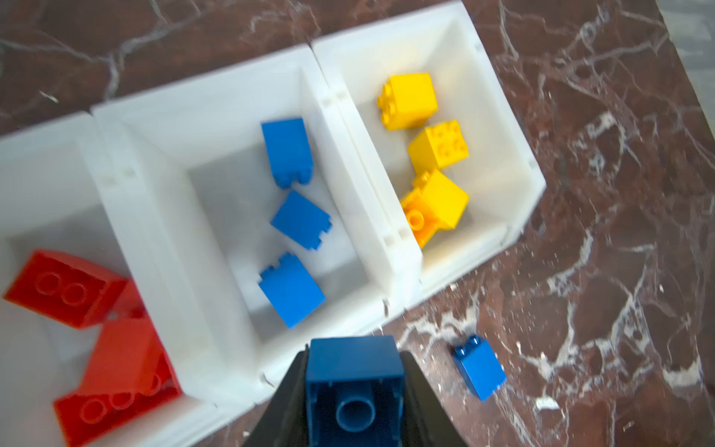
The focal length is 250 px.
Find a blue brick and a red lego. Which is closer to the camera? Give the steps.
Blue brick: pixel (284, 134), depth ≈ 19.0 cm
Red lego: pixel (123, 367), depth ≈ 14.7 cm
Compare the depths: 14.7 < 19.0
Answer: red lego
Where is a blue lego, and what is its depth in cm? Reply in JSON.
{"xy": [353, 371], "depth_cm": 7.9}
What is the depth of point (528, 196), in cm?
18.8
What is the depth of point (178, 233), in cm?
13.9
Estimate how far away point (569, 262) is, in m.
0.274
